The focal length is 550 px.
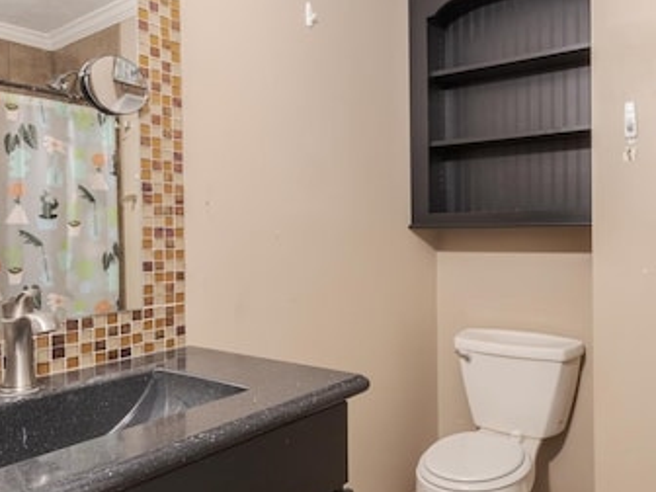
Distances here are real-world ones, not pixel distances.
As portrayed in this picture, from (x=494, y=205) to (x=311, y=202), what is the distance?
0.84 metres

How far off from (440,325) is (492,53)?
1208 mm

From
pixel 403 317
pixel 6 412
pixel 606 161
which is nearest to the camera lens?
pixel 6 412

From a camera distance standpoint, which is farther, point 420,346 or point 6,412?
point 420,346

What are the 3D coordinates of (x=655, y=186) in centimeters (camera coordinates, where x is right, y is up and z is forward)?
(88, 16, 133)

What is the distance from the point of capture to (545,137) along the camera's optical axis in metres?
1.95

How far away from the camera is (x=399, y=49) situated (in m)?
2.23

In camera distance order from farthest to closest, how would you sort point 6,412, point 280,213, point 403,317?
point 403,317 → point 280,213 → point 6,412

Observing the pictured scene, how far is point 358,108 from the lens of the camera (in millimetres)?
2042

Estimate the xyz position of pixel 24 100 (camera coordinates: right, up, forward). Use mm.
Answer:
(-615, 307, 1300)

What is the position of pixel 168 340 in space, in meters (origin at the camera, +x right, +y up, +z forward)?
(-0.38, -0.24, 1.51)

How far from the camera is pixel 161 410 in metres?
1.26

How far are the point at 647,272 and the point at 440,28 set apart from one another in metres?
1.44

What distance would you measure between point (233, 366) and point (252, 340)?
41 centimetres

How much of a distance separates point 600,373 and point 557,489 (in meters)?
0.91

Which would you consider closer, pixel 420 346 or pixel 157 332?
pixel 157 332

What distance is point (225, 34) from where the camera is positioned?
1604mm

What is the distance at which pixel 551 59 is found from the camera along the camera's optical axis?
1912mm

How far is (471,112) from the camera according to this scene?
232 centimetres

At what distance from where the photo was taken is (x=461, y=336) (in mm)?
2093

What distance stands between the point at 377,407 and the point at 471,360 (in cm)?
40

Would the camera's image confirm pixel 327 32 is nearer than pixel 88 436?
No

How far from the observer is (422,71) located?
222 centimetres
